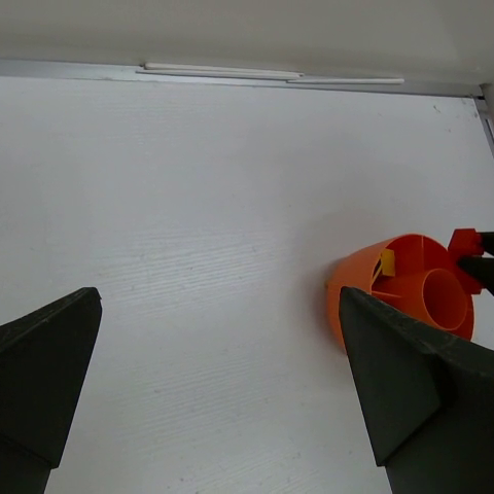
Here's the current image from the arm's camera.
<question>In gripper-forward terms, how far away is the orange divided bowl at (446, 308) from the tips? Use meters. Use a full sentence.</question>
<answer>The forward offset of the orange divided bowl at (446, 308) from the gripper's fingertips along the gripper's axis is 0.14m.</answer>
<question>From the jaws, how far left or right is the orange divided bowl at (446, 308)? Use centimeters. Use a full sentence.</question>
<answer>With respect to the gripper tips, the lateral displacement of the orange divided bowl at (446, 308) is 23cm right.</answer>
